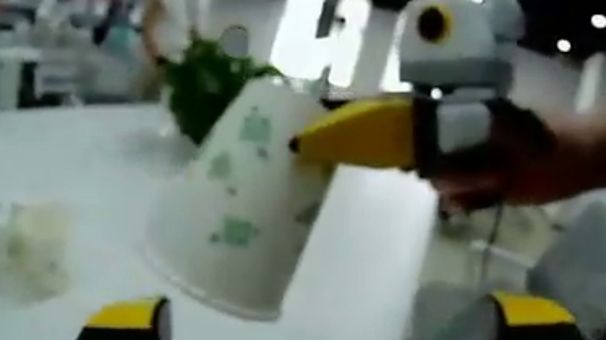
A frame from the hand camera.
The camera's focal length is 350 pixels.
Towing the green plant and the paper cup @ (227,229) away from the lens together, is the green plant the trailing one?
no
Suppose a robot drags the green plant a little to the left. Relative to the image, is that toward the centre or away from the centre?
away from the centre
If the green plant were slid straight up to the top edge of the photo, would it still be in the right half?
no
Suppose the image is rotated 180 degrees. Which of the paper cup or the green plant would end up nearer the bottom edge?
the green plant
